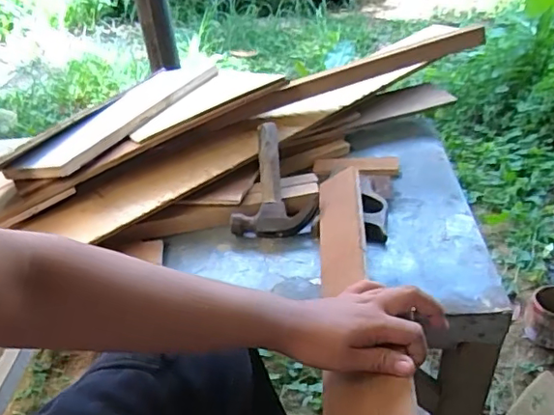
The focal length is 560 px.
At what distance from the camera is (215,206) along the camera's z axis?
821 mm

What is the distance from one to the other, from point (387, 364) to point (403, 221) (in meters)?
0.326

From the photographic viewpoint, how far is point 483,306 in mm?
669

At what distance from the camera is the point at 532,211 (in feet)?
5.302

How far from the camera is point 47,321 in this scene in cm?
42.8

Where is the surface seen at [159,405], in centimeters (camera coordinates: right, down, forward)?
(-11.5, 19.3, 51.6)

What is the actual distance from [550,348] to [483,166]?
70.0 centimetres

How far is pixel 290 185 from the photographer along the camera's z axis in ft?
2.808

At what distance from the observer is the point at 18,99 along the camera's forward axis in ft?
7.969

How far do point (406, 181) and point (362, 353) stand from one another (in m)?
0.432

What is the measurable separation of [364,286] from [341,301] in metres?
0.043

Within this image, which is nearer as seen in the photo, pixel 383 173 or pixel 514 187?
pixel 383 173

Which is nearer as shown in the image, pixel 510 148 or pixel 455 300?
pixel 455 300

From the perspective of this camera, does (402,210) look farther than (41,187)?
Yes

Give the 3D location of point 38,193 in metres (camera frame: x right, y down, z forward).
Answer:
(-0.334, -0.019, 0.755)

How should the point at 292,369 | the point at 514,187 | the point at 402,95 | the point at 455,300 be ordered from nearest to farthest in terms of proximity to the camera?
1. the point at 455,300
2. the point at 402,95
3. the point at 292,369
4. the point at 514,187

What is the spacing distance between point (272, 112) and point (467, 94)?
1.375 metres

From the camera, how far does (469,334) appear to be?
26.46 inches

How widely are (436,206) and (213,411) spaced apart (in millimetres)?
472

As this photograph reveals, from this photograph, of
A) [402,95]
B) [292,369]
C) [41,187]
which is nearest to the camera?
[41,187]

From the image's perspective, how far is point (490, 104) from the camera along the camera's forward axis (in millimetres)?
2066

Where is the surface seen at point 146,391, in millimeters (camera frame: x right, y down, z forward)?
(-129, 181, 524)

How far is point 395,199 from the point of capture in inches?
33.83
